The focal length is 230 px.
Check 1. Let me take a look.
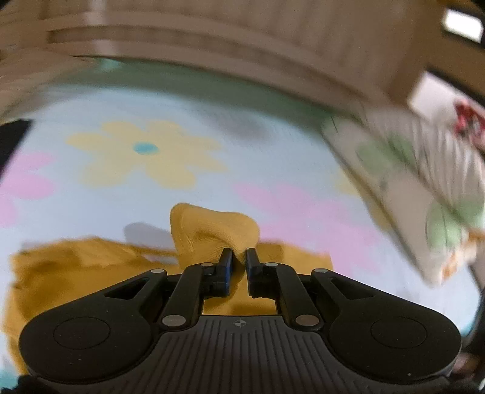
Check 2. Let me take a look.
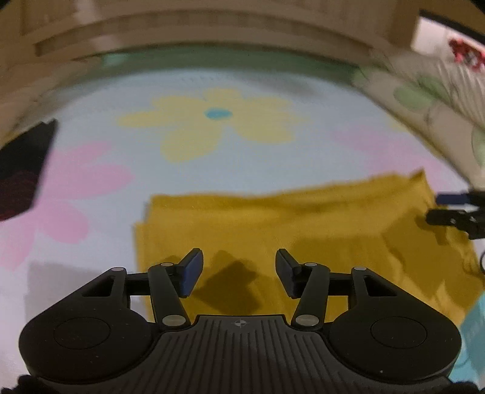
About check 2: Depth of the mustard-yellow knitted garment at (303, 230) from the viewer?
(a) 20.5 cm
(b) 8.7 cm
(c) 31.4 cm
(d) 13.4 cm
a
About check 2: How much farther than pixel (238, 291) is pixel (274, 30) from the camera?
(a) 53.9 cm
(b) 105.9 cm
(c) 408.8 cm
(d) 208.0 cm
a
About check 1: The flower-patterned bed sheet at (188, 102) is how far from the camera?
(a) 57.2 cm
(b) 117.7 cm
a
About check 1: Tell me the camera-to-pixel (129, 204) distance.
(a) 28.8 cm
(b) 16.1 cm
a
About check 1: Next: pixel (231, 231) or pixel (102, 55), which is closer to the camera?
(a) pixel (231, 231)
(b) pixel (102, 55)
a
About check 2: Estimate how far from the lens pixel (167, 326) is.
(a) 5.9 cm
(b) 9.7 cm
a
